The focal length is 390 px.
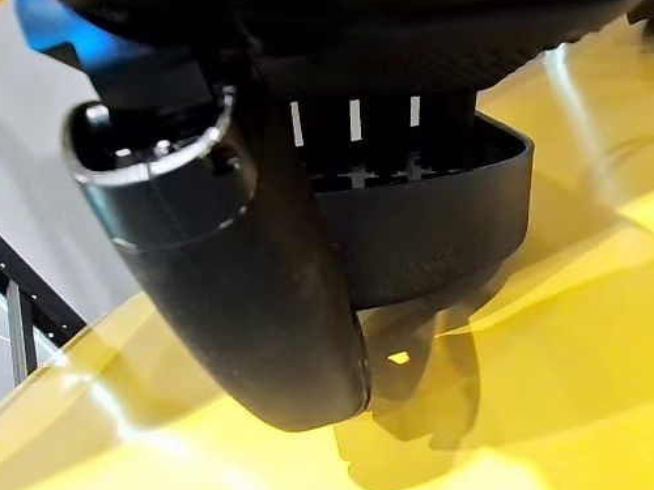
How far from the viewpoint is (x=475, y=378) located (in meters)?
0.103

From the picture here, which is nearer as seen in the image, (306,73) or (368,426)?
(306,73)

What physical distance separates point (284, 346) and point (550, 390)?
0.218 ft

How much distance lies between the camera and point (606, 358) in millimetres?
89

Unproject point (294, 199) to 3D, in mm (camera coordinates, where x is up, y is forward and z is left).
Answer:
(7, 61, 5)

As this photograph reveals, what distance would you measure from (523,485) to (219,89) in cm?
9.2

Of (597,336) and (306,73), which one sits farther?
(597,336)

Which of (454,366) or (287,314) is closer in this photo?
(287,314)

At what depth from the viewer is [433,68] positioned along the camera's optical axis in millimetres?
66

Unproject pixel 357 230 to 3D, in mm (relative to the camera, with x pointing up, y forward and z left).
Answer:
(3, 87, -7)

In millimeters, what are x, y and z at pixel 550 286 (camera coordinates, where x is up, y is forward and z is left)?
(-12, 113, -66)

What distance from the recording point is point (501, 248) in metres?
0.100

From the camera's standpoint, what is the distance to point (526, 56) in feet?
0.205

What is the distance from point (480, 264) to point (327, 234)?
4.9 cm

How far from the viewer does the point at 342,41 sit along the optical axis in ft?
0.182

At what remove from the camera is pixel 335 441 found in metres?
0.107

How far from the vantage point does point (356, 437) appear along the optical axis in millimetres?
105

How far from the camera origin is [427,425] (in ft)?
0.326

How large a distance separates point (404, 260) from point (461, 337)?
0.039 metres

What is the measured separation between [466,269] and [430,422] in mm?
40

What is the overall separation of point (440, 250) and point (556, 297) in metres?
0.045
